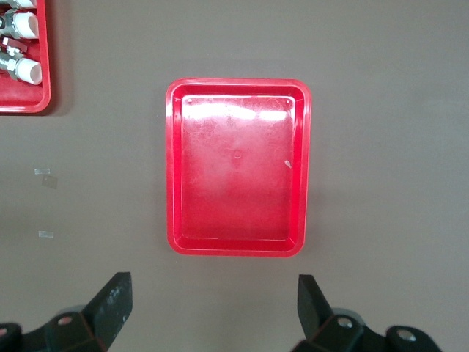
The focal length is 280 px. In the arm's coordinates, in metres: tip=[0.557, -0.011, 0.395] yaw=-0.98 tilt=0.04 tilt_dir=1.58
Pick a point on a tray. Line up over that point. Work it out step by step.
Tray: at (238, 131)
Going straight down, the gripper lands at: (235, 188)
Offset right in the picture ≈ 0.006 m
Offset up in the picture ≈ 0.111 m
Picture right, in the arm's axes = (cos(yaw), sin(yaw)) = (cos(-0.98), sin(-0.98)) = (0.557, -0.830)
Picture up, in the arm's axes = (-sin(yaw), cos(yaw)) = (0.830, 0.557)
Move = offset right × picture right + offset up × picture up = 0.006 × (0.557, -0.830) + 0.111 × (0.830, 0.557) = (0.095, 0.057) m
Target = tip + move = (0.557, -0.011) + (0.095, 0.057) = (0.652, 0.046) m
Distance to move = √(0.095² + 0.057²) = 0.111 m
Lined up already (within 0.02 m)? 0.111 ≥ 0.02, so no
